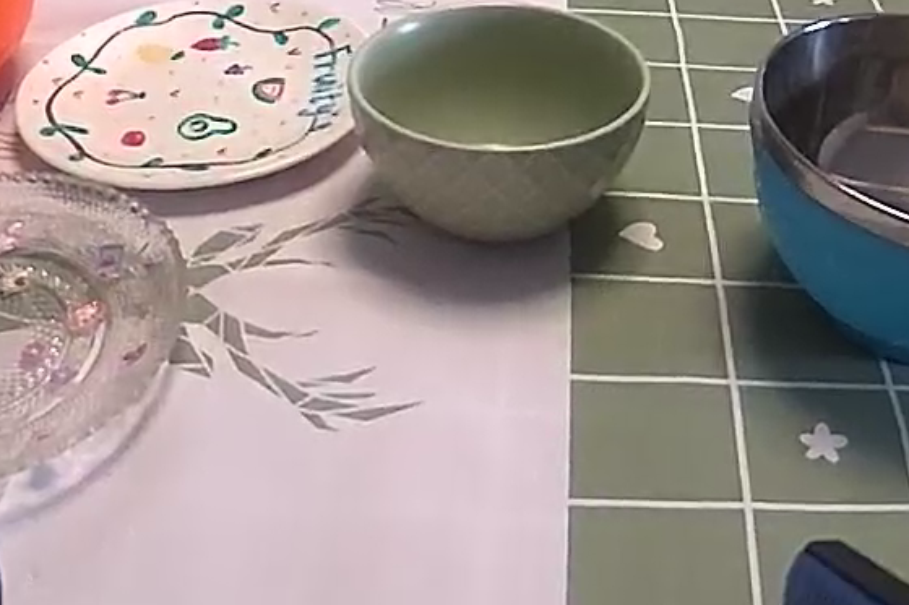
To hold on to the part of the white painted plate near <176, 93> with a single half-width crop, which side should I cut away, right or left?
right
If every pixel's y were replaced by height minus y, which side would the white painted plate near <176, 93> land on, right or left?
left
